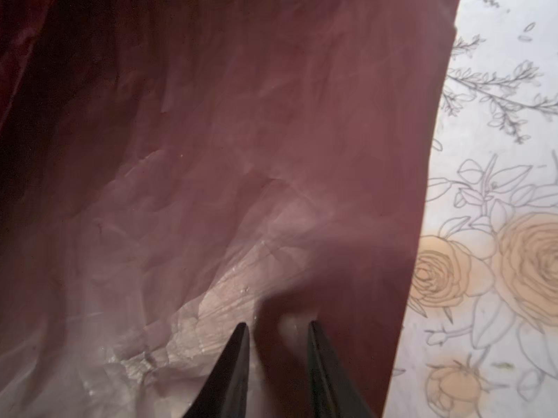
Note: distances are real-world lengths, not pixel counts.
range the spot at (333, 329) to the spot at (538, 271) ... 0.08 metres.
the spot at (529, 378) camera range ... 0.08 metres.
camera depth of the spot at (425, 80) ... 0.10 metres.
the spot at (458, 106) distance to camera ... 0.10 metres.
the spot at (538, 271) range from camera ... 0.09 metres.
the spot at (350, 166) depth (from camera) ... 0.10 metres.
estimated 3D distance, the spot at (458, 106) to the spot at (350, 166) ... 0.05 metres.
